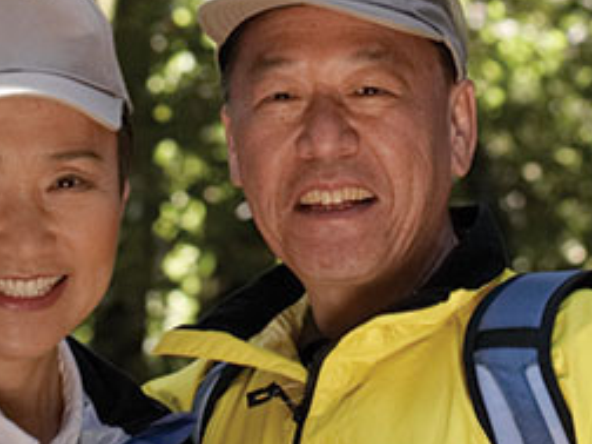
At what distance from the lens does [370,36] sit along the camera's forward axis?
291cm

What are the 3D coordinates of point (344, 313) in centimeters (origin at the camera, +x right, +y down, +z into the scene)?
(9, 18, 306)

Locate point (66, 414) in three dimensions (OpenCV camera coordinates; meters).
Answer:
(-0.41, 0.35, 2.84)

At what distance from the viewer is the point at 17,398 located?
2.78 meters

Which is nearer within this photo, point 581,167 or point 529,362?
point 529,362

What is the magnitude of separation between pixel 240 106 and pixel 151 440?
2.21ft

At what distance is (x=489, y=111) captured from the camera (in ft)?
21.6

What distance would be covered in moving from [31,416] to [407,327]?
697 mm

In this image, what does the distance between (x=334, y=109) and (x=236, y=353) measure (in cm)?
48

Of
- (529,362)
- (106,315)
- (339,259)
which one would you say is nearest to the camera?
(529,362)

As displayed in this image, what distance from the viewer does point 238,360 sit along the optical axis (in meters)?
2.84

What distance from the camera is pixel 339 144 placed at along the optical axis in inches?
114

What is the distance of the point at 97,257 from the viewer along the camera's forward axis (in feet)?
9.02

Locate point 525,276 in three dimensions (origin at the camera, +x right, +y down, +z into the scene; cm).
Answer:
(38, 9, 264)

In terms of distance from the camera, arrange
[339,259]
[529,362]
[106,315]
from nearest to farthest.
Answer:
[529,362] < [339,259] < [106,315]

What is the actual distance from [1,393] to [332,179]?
0.71 meters

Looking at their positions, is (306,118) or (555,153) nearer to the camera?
(306,118)

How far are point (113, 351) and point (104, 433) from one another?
11.7 ft

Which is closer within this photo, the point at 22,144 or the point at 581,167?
the point at 22,144

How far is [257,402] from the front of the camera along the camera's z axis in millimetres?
2897

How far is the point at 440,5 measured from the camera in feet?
9.58

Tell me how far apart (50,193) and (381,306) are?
2.38ft

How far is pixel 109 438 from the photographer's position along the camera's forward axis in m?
2.75
